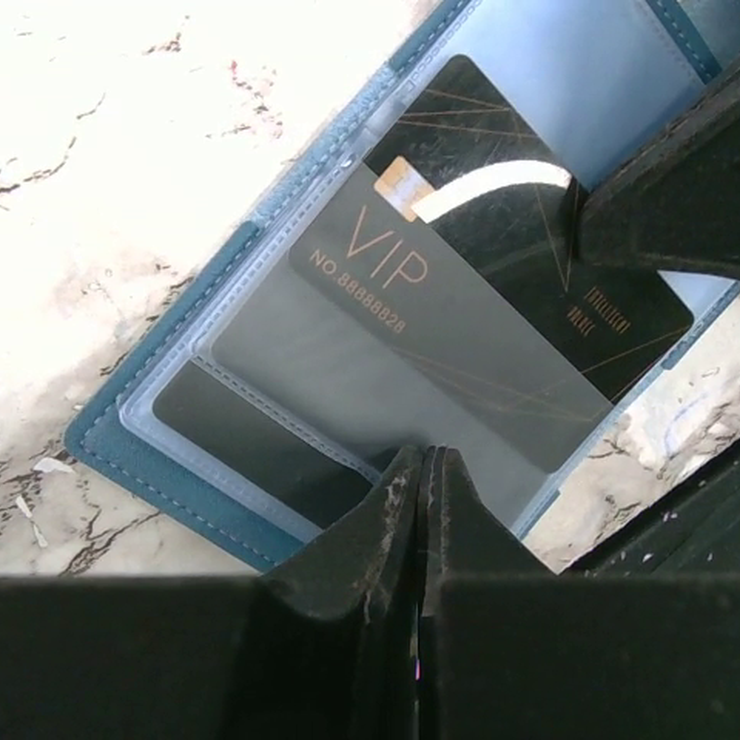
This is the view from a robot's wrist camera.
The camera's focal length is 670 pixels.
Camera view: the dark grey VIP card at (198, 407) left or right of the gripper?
Left

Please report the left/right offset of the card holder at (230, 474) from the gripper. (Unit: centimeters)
4.1 centimeters to the left

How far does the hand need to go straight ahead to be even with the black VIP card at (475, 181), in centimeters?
4.2 centimeters

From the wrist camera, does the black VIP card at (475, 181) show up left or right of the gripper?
Right

